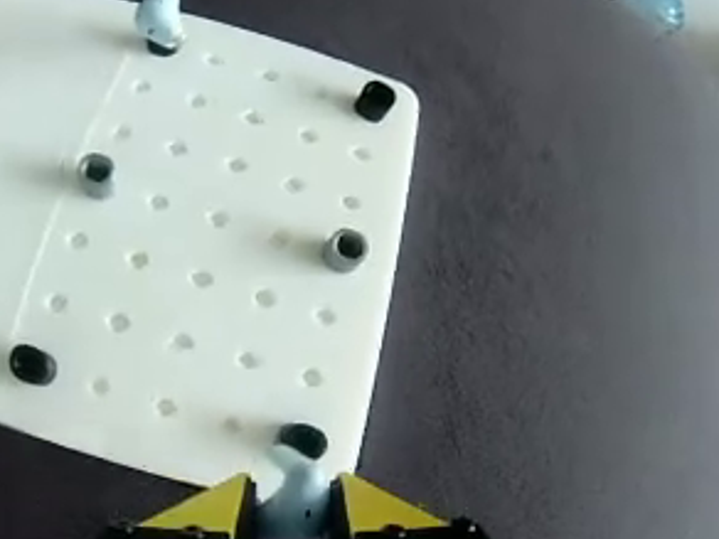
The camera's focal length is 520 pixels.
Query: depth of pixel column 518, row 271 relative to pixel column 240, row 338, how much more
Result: 5.1 centimetres
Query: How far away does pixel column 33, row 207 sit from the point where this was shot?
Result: 13.9 centimetres
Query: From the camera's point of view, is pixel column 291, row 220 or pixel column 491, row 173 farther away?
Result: Pixel column 491, row 173
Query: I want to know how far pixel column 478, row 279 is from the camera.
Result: 19.5 centimetres
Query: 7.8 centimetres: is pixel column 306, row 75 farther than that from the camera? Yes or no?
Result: Yes
